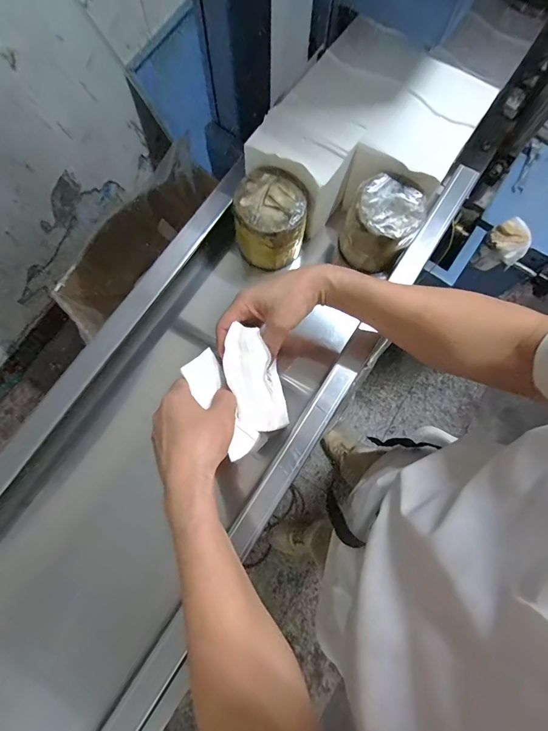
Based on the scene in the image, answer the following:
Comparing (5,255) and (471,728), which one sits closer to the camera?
(471,728)

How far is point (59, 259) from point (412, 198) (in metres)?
1.233

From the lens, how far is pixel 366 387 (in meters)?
1.447

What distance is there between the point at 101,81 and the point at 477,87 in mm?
1043

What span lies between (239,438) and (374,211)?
1.085ft

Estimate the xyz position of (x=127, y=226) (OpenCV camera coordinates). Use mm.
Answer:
(-329, -312, 808)

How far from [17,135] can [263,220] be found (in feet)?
3.074

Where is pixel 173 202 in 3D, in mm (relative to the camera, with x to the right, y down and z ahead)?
(-224, -364, 802)

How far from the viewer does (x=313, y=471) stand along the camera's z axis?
4.501ft

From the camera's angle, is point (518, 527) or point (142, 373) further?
point (142, 373)

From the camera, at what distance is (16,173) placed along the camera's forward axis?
1009mm

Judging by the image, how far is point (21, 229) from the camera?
110.6 centimetres

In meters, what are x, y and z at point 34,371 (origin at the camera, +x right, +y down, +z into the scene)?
(-0.957, 0.025, 1.437)

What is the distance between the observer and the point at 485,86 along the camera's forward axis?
19.08 inches

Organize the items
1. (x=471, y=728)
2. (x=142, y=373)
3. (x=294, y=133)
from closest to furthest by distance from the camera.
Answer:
(x=471, y=728)
(x=294, y=133)
(x=142, y=373)

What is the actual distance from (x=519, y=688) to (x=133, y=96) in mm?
1531

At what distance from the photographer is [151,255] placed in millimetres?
863

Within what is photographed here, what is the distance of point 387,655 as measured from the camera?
27.6cm

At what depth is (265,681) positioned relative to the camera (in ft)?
0.807

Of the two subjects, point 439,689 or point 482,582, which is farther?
point 482,582

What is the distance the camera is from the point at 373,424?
4.650ft

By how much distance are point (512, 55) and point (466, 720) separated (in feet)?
2.664

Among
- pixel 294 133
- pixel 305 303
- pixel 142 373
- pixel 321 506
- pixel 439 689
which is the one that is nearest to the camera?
pixel 439 689
